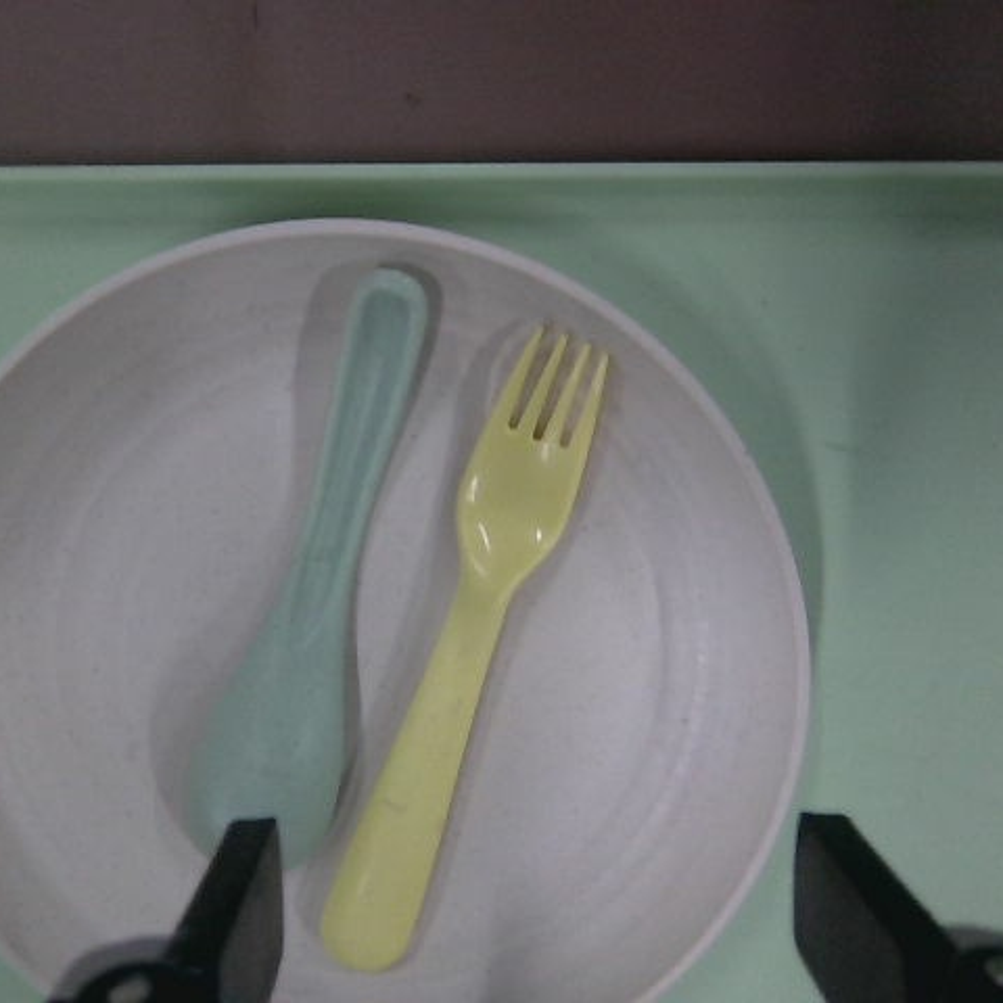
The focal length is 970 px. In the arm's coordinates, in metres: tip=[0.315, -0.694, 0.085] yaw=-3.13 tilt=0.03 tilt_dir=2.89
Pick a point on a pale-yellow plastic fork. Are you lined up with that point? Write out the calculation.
Pale-yellow plastic fork: at (529, 458)
Spot straight below the gripper: (505, 709)
Error right in the image ≈ 0.006 m
Error up in the image ≈ 0.061 m
Image right, in the arm's axes = (cos(yaw), sin(yaw)) = (cos(-3.13), sin(-3.13)) = (-1.000, -0.012)
Image up, in the arm's axes = (-sin(yaw), cos(yaw)) = (0.012, -1.000)
Move = error right × image right + error up × image up = 0.006 × (-1.000, -0.012) + 0.061 × (0.012, -1.000) = (-0.005, -0.061) m
Target = tip + move = (0.315, -0.694) + (-0.005, -0.061) = (0.310, -0.755) m
Distance to move = √((-0.005)² + (-0.061)²) = 0.061 m
Lined up (within 0.02 m)? 0.061 ≥ 0.02, so no
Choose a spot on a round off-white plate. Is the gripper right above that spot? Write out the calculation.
Round off-white plate: at (97, 542)
Spot straight below the gripper: (505, 709)
Error right in the image ≈ -0.093 m
Error up in the image ≈ 0.044 m
Image right, in the arm's axes = (cos(yaw), sin(yaw)) = (cos(-3.13), sin(-3.13)) = (-1.000, -0.012)
Image up, in the arm's axes = (-sin(yaw), cos(yaw)) = (0.012, -1.000)
Move = error right × image right + error up × image up = -0.093 × (-1.000, -0.012) + 0.044 × (0.012, -1.000) = (0.094, -0.043) m
Target = tip + move = (0.315, -0.694) + (0.094, -0.043) = (0.409, -0.737) m
Distance to move = √(0.094² + (-0.043)²) = 0.103 m
Lined up (within 0.02 m)? 0.103 ≥ 0.02, so no
